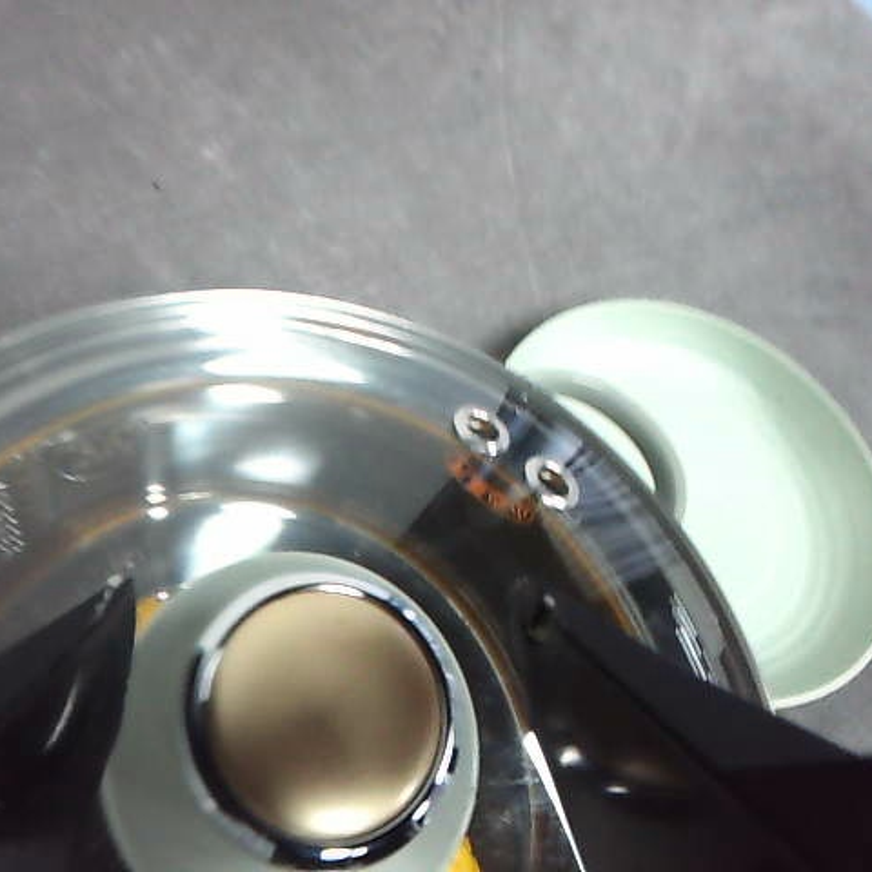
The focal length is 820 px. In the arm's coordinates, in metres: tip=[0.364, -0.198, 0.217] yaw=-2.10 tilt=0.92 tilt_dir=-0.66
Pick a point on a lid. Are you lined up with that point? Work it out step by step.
Lid: pixel (122, 445)
Spot straight below the gripper: (314, 626)
Offset right in the picture ≈ -0.045 m
Offset up in the picture ≈ 0.078 m
Picture right, in the arm's axes = (cos(yaw), sin(yaw)) = (cos(-2.10), sin(-2.10)) = (-0.505, -0.863)
Picture up, in the arm's axes = (-sin(yaw), cos(yaw)) = (0.863, -0.505)
Move = offset right × picture right + offset up × picture up = -0.045 × (-0.505, -0.863) + 0.078 × (0.863, -0.505) = (0.090, -0.001) m
Goal = tip + move = (0.364, -0.198) + (0.090, -0.001) = (0.454, -0.199) m
Distance to move = √(0.090² + (-0.001)²) = 0.090 m
Lined up (within 0.02 m)? 0.090 ≥ 0.02, so no
